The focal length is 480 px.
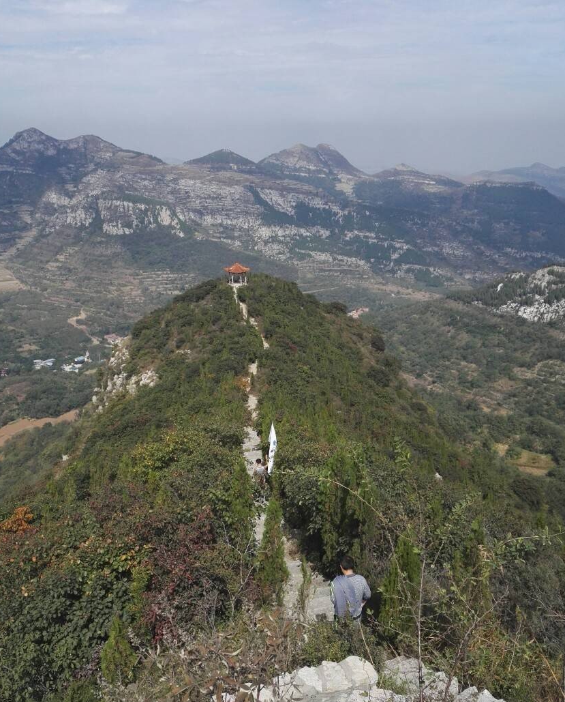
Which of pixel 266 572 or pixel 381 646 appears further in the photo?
pixel 266 572

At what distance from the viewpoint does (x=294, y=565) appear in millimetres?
12920

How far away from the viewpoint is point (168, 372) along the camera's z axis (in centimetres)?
3467

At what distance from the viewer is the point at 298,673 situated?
6382 millimetres

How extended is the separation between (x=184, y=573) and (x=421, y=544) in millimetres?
6078

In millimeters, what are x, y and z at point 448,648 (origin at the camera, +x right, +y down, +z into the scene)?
(2273, 4068, 6636)

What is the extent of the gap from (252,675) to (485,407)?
2744 inches

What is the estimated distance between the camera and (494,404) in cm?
6778

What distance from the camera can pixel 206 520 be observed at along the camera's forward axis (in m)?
11.2

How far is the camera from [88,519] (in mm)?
11625

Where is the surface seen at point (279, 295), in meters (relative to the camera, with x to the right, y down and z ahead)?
(-0.36, -5.62, 48.54)

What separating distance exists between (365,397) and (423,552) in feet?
97.3

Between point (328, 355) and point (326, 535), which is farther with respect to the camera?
point (328, 355)

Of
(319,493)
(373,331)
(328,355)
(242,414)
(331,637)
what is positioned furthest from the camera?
(373,331)

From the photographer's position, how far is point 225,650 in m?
3.93

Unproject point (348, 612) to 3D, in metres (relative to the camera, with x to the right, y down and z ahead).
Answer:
(1.03, 4.08, 7.54)

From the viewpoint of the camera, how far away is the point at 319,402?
27.6m

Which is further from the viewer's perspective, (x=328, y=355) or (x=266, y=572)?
(x=328, y=355)

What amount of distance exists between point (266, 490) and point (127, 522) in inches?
232

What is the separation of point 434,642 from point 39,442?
5618cm

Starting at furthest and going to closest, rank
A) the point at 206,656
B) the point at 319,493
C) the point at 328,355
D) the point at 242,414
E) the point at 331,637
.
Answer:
the point at 328,355 → the point at 242,414 → the point at 319,493 → the point at 331,637 → the point at 206,656

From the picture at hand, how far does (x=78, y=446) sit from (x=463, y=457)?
25716 mm

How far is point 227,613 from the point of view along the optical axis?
834cm
